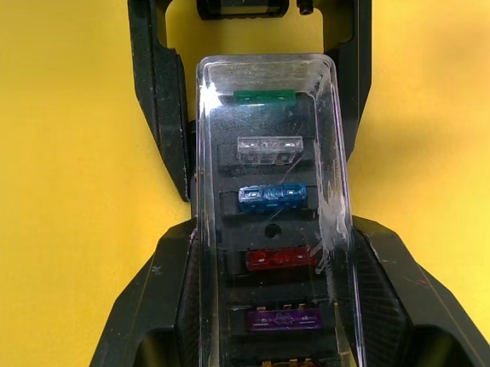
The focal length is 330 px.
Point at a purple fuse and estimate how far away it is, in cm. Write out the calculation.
Location: (302, 318)
Edges: (246, 320), (320, 317)
Size in pixels = sqrt((320 - 246)^2 + (320 - 317)^2) = 74 px
Real size ≈ 1.8 cm
Distance = focal length * real size / size in pixels = 330 * 1.8 / 74 = 8.0 cm
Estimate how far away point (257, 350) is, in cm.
8.1
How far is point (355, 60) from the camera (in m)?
0.105
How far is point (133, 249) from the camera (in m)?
0.120
